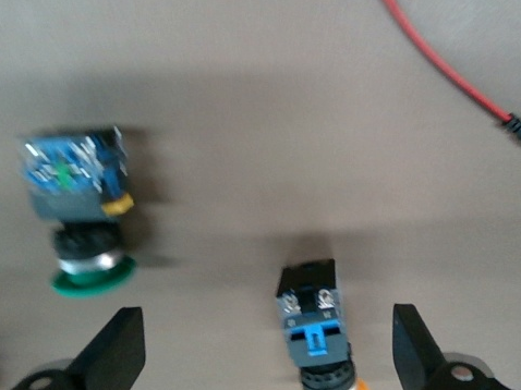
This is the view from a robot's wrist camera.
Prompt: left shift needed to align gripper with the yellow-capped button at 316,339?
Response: No.

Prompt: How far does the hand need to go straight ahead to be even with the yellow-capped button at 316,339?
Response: About 1.5 in.

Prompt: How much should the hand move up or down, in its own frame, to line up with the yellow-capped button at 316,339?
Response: 1.2 in down.

